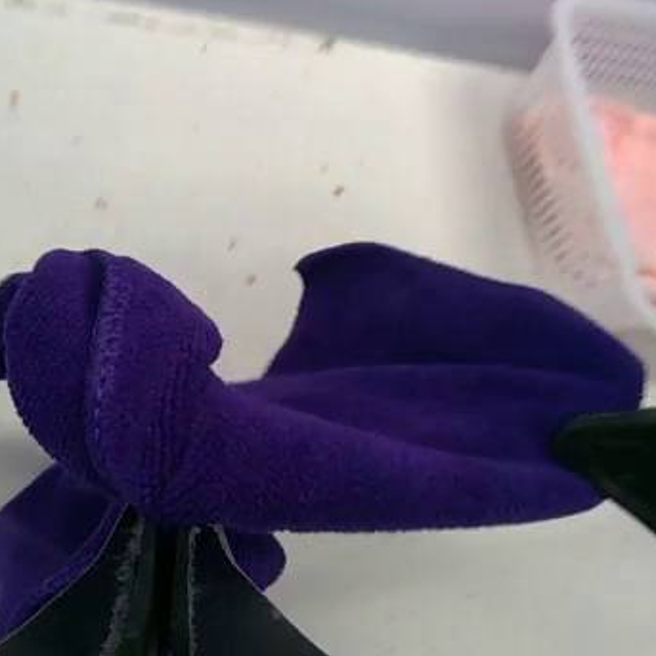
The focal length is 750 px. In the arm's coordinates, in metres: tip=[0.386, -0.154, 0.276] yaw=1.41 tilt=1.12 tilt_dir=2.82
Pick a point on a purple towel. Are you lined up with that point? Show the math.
Purple towel: at (456, 427)
Going straight down, the gripper lands at: (177, 509)
Gap right in the image ≈ 0.086 m
Gap up in the image ≈ 0.027 m
Image right, in the arm's axes = (cos(yaw), sin(yaw)) = (cos(1.41), sin(1.41)) = (0.160, 0.987)
Image up, in the arm's axes = (-sin(yaw), cos(yaw)) = (-0.987, 0.160)
Move = gap right × image right + gap up × image up = 0.086 × (0.160, 0.987) + 0.027 × (-0.987, 0.160) = (-0.013, 0.089) m
Target = tip + move = (0.386, -0.154) + (-0.013, 0.089) = (0.373, -0.065) m
Distance to move = √((-0.013)² + 0.089²) = 0.090 m
Lined up (within 0.02 m)? 0.090 ≥ 0.02, so no
